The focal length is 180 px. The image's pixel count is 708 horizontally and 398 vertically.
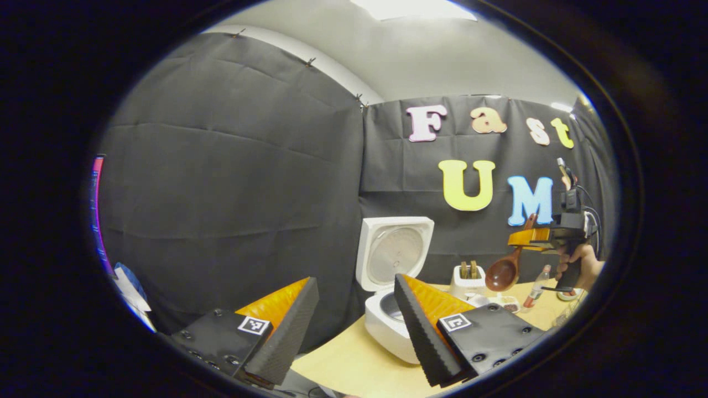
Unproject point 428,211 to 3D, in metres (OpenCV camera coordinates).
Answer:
(0.432, 0.070, 0.988)

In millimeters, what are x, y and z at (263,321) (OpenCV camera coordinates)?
(-51, 75, 65)

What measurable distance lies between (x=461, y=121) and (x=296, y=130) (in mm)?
1043

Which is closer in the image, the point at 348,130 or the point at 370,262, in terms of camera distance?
the point at 370,262

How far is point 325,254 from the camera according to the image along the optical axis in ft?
3.102

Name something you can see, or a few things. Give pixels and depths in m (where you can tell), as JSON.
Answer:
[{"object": "tabletop", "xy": [354, 359]}, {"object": "wooden spoon", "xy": [504, 271]}, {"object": "open rice cooker", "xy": [386, 315], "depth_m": 0.379}]

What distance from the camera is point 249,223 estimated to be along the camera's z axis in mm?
584

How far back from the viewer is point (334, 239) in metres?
1.015

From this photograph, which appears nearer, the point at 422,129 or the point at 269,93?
the point at 269,93

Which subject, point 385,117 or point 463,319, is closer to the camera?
point 463,319

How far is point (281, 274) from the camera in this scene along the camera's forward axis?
691mm

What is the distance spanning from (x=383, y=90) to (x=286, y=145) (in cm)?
277.7

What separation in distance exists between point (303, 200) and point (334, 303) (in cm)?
77.3

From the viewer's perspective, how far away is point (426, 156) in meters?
1.038

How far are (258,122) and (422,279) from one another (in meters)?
1.286

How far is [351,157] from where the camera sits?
118.7cm

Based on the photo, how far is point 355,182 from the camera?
4.020 ft

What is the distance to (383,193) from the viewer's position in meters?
1.160
